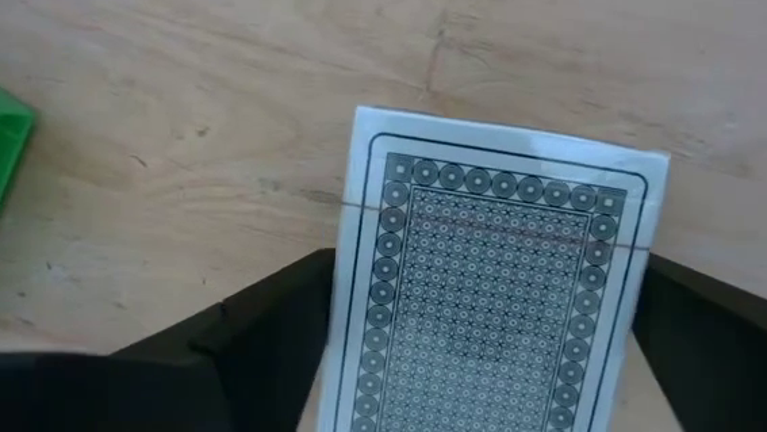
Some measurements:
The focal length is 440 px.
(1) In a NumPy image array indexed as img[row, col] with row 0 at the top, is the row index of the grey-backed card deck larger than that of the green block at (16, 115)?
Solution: Yes
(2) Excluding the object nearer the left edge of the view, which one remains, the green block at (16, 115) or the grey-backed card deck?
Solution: The grey-backed card deck
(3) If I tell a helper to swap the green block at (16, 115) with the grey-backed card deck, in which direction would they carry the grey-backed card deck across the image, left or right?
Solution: Left
